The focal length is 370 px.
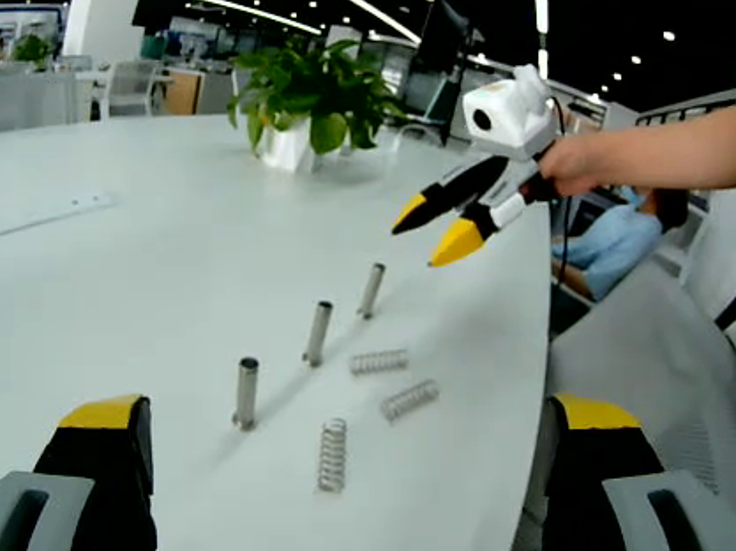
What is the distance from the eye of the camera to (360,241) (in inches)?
21.48

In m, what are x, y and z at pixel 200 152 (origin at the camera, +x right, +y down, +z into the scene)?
(-0.368, -0.267, 0.736)

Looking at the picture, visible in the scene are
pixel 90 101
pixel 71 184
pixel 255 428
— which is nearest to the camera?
pixel 255 428

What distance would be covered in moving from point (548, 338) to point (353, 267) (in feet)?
0.88

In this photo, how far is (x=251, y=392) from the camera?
210 millimetres

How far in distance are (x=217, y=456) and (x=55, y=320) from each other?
183 mm

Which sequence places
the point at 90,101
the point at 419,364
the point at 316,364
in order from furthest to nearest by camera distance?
the point at 90,101 → the point at 419,364 → the point at 316,364

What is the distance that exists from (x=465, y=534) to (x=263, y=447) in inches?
5.56

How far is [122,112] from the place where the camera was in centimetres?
223.7

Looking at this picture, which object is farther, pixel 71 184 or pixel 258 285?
pixel 71 184

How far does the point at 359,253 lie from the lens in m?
0.51

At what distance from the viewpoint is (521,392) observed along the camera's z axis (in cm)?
33.3

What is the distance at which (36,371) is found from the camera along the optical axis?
183mm

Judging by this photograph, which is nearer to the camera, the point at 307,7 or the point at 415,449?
the point at 415,449

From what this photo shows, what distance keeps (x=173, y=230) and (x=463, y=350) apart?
364 mm

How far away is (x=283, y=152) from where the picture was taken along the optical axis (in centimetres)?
73.9

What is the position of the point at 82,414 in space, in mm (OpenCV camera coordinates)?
(-77, 40, 76)

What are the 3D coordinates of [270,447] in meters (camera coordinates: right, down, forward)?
(-0.060, 0.112, 0.218)

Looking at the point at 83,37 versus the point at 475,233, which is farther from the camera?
the point at 83,37

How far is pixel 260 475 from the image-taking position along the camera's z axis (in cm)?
19.7

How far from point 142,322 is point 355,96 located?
22.84 inches

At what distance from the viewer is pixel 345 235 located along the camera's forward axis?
0.55 m

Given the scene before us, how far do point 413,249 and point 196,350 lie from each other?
37.6 cm
